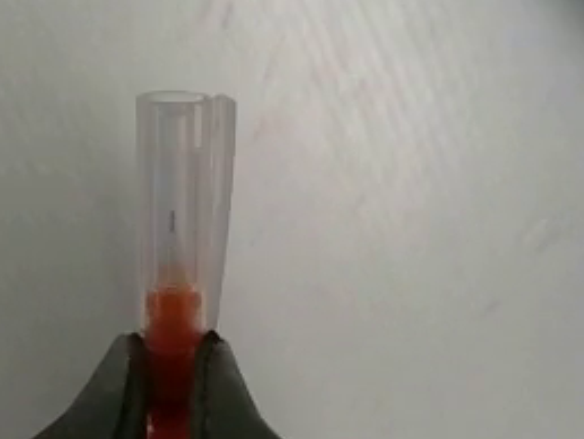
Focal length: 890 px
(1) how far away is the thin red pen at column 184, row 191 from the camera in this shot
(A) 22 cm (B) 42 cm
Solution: A
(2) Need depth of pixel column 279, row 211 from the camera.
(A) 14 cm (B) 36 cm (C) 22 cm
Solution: C
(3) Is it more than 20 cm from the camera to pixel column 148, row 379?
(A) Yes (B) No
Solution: B
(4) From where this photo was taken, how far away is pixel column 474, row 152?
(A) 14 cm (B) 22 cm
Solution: B
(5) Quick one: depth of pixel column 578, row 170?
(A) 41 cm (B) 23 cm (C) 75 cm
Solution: B
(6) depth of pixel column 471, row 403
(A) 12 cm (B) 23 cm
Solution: B
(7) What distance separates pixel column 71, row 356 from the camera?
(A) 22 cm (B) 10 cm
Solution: A
